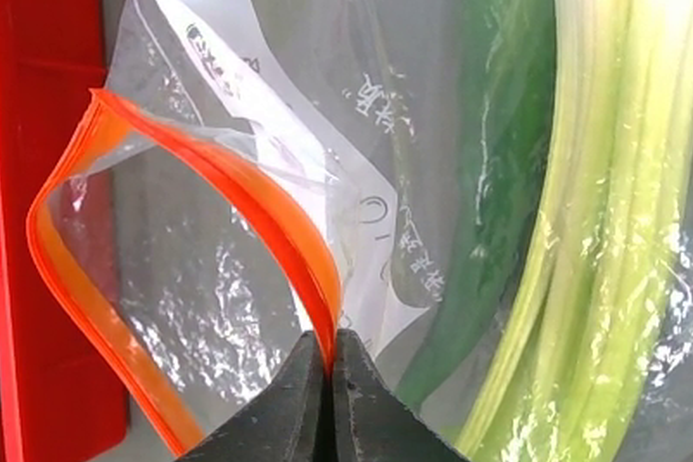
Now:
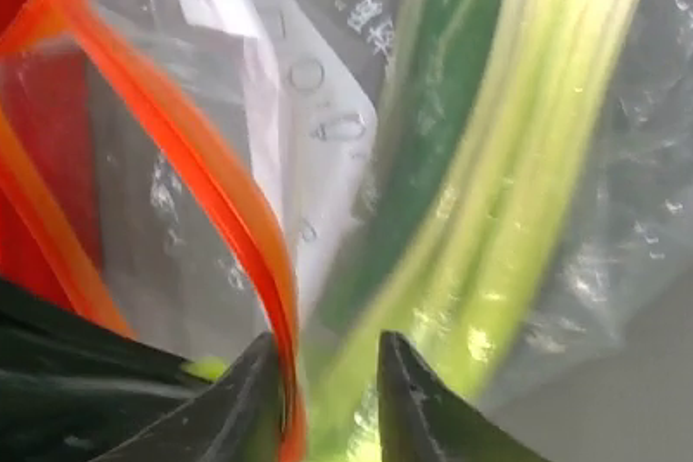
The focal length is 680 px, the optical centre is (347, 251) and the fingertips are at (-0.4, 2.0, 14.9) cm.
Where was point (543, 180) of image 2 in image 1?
[639, 221]
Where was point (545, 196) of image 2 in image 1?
[644, 238]
